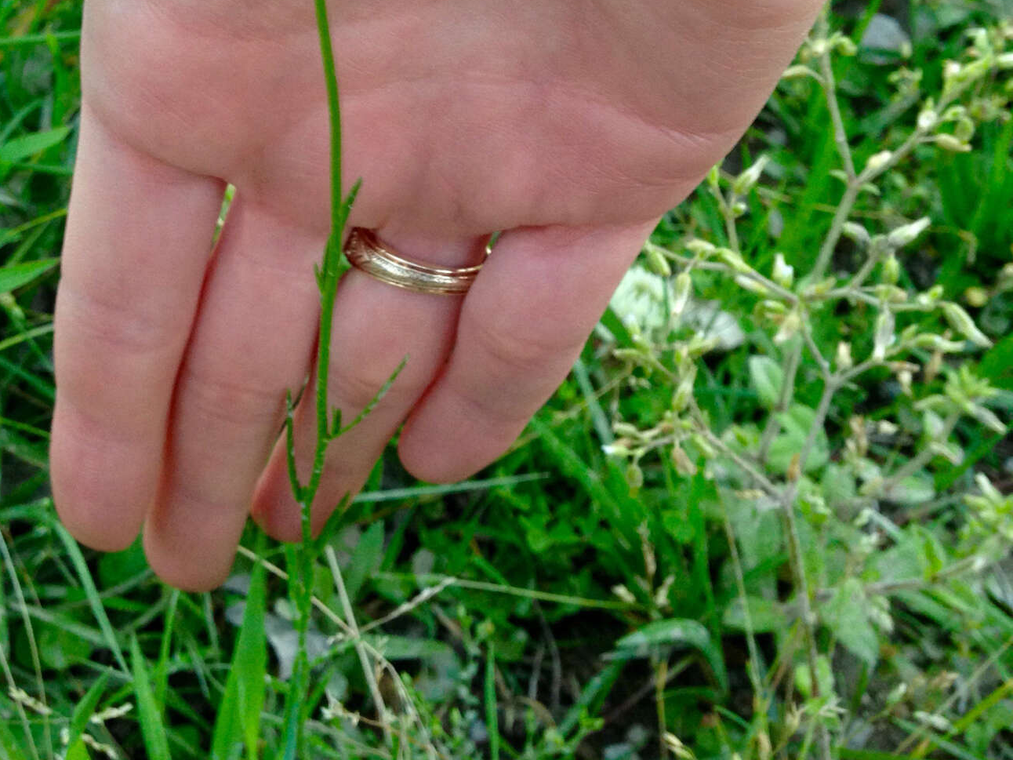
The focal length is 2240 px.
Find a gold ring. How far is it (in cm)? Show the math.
Pixel: (404, 267)
Edge pixels: (344, 249), (472, 285)
Apparent size = √((472 − 344)² + (285 − 249)²) = 133 px
Actual size ≈ 1.8 cm
Distance from the camera = focal length × actual size / apparent size = 2240 × 1.8 / 133 = 30.3 cm
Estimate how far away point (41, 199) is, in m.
0.345
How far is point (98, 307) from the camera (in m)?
0.296
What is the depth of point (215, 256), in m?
0.308
